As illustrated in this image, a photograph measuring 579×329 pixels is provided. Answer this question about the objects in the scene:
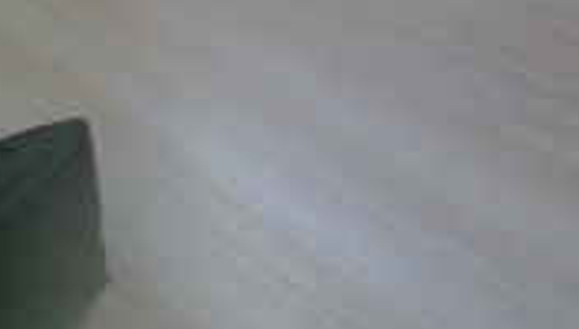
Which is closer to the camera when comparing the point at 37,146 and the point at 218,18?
the point at 37,146

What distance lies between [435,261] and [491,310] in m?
0.016

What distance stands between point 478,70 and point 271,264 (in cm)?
7.2

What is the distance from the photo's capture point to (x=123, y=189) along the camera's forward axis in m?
0.190

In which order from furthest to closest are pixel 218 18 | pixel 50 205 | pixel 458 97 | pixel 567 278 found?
pixel 218 18 > pixel 458 97 > pixel 567 278 > pixel 50 205

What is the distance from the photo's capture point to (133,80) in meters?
0.207

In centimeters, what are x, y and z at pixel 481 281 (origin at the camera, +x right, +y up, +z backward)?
(4.3, -2.6, -15.6)

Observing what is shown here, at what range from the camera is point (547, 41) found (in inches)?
7.14

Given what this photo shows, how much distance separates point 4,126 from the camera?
20.9cm

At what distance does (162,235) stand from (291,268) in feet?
0.111

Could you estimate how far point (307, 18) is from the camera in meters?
0.204

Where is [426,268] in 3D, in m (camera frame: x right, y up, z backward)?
(0.031, -0.023, -0.161)

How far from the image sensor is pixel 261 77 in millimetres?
197

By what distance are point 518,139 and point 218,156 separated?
7.6 cm

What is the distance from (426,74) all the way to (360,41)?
0.022 meters

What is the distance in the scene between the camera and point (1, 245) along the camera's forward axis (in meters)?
0.073

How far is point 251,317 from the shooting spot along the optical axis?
16.6cm

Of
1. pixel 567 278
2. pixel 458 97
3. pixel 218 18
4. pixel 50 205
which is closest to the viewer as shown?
pixel 50 205

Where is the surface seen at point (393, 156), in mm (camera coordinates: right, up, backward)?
(26, 2, -176)

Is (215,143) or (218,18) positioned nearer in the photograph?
(215,143)

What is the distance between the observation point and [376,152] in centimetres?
17.8

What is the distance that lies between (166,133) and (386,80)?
60mm

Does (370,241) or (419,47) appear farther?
(419,47)
